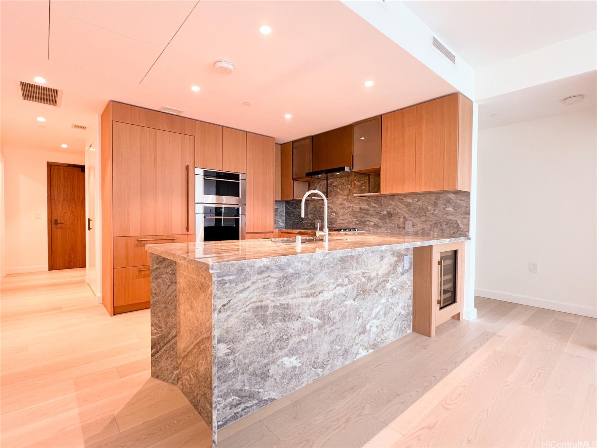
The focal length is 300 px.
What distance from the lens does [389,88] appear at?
275 centimetres

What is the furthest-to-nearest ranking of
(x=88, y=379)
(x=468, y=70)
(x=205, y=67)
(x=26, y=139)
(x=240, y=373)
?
(x=26, y=139) > (x=468, y=70) > (x=205, y=67) > (x=88, y=379) > (x=240, y=373)

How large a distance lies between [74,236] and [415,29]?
6793 millimetres

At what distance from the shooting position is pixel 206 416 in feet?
4.70

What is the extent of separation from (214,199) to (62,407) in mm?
2576

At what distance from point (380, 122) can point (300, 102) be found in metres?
0.98

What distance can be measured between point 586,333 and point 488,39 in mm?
2698

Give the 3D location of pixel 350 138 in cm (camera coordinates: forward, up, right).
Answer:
(381, 108, 66)

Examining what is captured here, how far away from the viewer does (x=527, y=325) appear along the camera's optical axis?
2.88 metres

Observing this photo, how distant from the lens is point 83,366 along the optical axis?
2.08m

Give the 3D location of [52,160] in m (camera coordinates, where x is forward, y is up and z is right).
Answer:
(5.75, 1.21, -4.70)

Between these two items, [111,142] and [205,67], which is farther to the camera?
[111,142]

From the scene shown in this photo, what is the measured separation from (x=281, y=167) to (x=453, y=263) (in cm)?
292

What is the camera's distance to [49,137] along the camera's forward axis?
463 cm

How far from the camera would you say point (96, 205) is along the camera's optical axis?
357cm

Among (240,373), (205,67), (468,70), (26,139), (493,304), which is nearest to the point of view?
(240,373)

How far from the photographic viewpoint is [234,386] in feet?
4.79

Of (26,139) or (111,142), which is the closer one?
(111,142)

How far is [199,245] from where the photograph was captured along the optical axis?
1825 millimetres

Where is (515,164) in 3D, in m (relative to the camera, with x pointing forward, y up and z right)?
(3.67, 0.72, 2.65)

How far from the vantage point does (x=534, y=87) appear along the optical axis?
266 cm

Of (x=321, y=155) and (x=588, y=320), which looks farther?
(x=321, y=155)

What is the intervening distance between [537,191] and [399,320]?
2.47m
